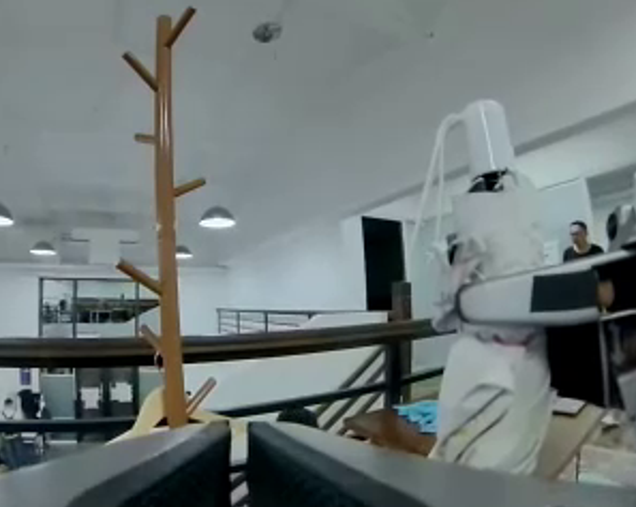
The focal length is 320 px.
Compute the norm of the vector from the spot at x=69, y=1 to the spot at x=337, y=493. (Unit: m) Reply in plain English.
Taking depth into account, the spot at x=69, y=1 and the spot at x=337, y=493 are 3.446m apart.
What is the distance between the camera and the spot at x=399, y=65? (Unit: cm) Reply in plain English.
The distance from the camera to the spot at x=399, y=65 is 350.1cm.
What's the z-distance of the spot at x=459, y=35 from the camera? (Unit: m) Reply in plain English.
The spot at x=459, y=35 lies at roughly 2.890m from the camera.
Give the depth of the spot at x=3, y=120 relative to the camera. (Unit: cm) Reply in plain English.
The distance from the camera to the spot at x=3, y=120 is 251.9cm.
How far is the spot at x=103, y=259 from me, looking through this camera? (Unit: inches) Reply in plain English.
The camera is separated from the spot at x=103, y=259 by 215.7in.
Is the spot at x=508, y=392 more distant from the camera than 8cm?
Yes
